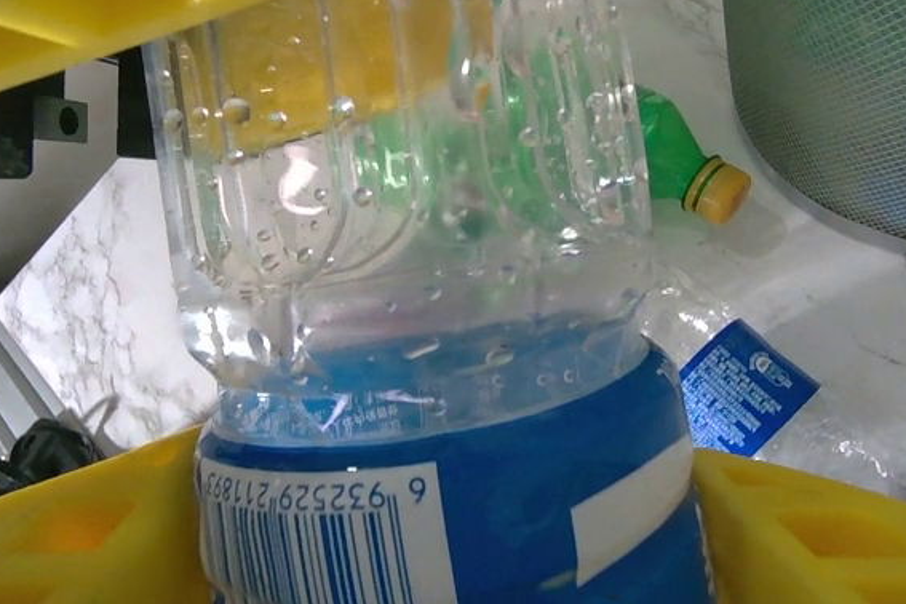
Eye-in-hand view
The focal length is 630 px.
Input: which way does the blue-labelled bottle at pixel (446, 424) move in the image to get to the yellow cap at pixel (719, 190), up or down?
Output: up
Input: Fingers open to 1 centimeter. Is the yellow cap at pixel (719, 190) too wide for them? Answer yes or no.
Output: yes
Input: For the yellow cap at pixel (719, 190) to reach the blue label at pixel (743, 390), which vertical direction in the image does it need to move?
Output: down
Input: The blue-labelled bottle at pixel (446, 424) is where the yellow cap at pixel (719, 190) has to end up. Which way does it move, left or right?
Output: left
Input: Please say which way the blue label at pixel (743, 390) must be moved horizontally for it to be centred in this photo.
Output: left
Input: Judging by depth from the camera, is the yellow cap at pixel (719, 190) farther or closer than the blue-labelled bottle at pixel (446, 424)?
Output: farther
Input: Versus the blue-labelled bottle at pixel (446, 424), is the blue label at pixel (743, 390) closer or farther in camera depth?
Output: farther
